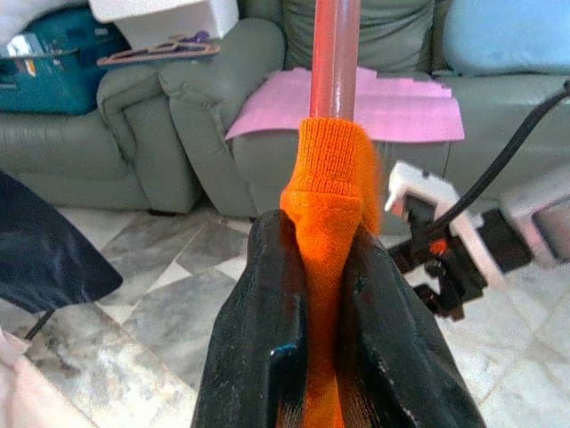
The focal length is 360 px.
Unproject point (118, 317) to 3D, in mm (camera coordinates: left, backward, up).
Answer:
(487, -1034, -304)

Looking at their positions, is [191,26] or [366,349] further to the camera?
[191,26]

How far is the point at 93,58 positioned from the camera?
1.052 m

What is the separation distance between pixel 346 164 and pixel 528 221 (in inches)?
9.25

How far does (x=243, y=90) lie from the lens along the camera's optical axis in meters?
1.023

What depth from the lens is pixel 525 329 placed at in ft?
2.971

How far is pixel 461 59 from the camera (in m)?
1.073

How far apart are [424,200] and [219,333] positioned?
0.240 metres

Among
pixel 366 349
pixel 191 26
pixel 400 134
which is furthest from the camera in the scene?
pixel 191 26

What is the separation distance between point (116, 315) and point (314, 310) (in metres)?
1.128

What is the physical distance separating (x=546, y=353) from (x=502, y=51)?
32.25 inches

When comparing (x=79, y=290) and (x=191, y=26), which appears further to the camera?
(x=191, y=26)

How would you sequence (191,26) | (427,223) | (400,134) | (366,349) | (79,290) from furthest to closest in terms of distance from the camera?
(191,26) → (400,134) → (79,290) → (427,223) → (366,349)

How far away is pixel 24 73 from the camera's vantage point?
1044 mm

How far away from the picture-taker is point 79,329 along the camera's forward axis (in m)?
1.019

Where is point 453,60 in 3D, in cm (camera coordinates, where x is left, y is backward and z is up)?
(-51.3, -109.2, 46.9)

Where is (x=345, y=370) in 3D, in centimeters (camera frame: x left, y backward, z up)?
(-1.1, -6.9, -3.0)

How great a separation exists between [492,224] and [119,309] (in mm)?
1057

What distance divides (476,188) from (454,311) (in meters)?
0.104

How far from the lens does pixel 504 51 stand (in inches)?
40.05

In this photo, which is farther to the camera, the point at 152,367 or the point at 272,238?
the point at 152,367

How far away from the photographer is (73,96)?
1.061 metres

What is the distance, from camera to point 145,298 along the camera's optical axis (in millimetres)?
1078
